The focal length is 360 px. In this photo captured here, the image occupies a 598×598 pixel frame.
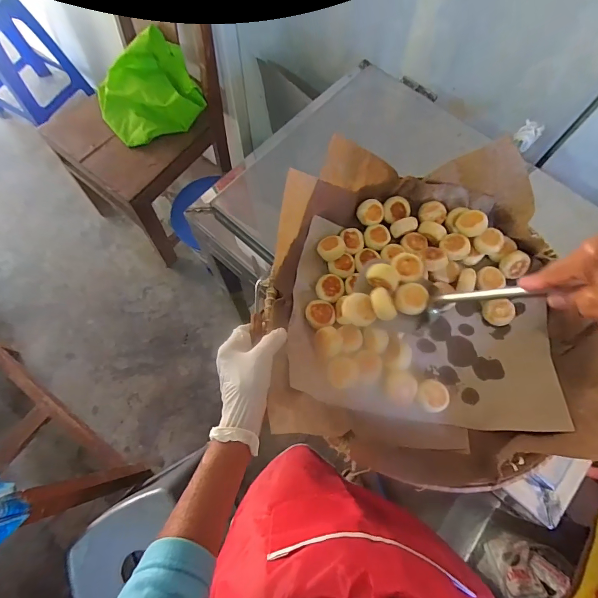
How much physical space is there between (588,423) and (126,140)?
1260 mm

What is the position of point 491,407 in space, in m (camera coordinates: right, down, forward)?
(0.251, 0.141, 0.463)

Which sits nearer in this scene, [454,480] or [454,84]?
[454,480]

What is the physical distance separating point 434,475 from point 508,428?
4.41 inches

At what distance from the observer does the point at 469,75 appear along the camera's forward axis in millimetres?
733

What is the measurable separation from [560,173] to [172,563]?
967 mm

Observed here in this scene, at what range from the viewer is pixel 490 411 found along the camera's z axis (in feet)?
1.50

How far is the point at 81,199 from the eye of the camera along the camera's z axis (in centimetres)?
134.2

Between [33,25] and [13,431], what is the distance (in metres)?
1.44

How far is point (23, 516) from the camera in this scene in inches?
24.02

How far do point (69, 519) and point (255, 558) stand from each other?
1.10 meters

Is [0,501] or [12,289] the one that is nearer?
[0,501]

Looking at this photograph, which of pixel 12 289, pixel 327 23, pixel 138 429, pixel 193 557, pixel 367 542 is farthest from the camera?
pixel 12 289

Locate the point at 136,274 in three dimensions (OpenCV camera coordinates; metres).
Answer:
(-0.625, -0.096, 1.364)

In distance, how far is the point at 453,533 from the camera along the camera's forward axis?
806mm

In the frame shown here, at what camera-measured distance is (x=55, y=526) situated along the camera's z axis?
3.680ft

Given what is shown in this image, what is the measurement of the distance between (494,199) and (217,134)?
0.96 m

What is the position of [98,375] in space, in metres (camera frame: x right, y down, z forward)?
(-0.690, 0.263, 1.220)

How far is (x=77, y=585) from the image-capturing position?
69.1 cm

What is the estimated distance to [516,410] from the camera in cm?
45.3

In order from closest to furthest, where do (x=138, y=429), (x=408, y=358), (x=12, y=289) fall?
(x=408, y=358)
(x=138, y=429)
(x=12, y=289)

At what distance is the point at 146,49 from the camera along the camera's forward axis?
1.00 m

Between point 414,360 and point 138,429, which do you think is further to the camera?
point 138,429
